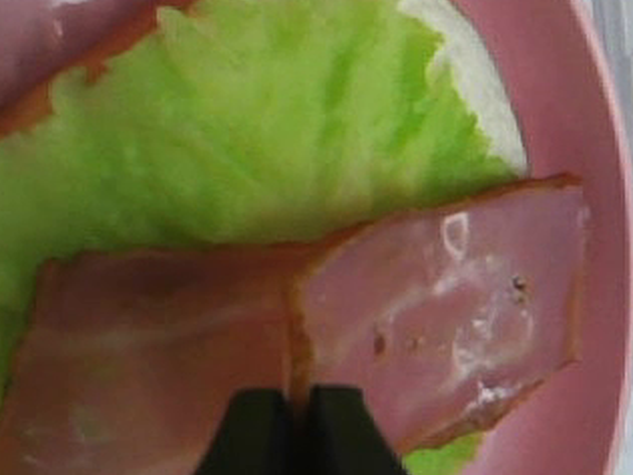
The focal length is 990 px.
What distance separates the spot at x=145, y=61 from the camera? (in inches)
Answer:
5.8
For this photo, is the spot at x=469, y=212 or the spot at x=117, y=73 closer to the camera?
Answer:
spot at x=117, y=73
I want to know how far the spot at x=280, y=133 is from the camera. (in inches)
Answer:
6.4
